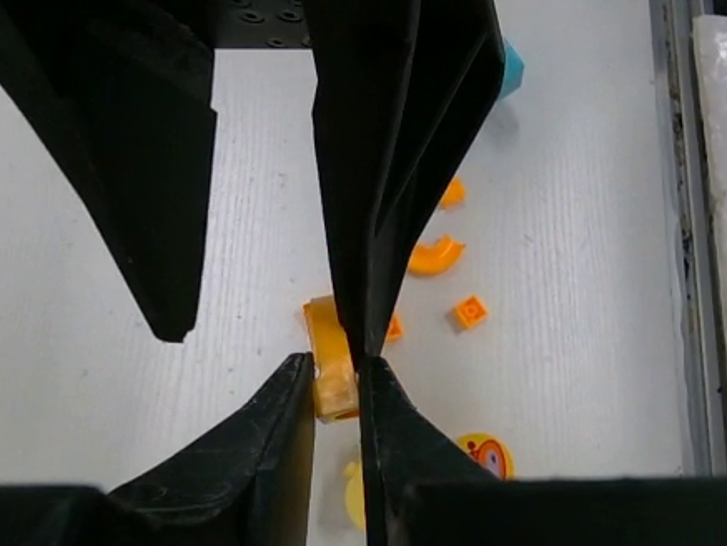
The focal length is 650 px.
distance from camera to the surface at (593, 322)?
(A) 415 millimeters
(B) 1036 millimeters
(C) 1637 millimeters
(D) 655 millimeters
(A)
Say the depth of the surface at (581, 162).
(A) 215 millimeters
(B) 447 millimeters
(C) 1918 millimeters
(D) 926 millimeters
(B)
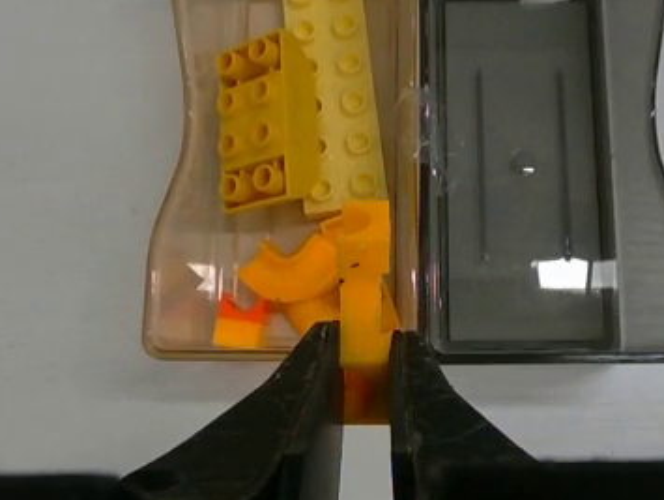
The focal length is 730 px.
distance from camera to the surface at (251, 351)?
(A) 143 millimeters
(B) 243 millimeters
(B)
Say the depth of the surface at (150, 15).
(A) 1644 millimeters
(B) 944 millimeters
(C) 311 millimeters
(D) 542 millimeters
(C)
